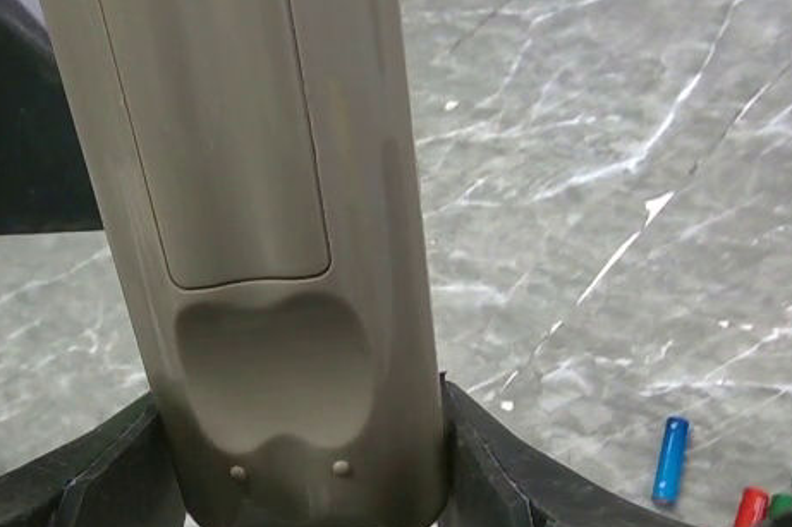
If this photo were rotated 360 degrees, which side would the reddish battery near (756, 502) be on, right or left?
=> right
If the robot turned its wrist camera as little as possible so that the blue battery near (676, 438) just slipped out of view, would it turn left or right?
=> left
